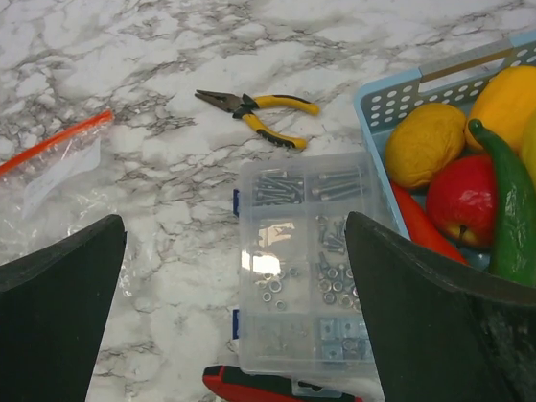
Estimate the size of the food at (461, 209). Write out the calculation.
True size ≈ 7.2 cm
Endpoints: (461, 157), (461, 240)
Size in pixels = 240 − 157 = 83 px
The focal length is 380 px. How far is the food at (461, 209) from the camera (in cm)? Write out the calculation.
Distance from the camera = focal length × true size ÷ size in pixels = 380 × 7.2 ÷ 83 = 33.0 cm
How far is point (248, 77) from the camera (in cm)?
48.2
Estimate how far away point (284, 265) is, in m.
0.377
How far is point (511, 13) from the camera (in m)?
0.423
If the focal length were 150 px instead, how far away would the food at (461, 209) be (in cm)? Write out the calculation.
Distance from the camera = focal length × true size ÷ size in pixels = 150 × 7.2 ÷ 83 = 13.0 cm
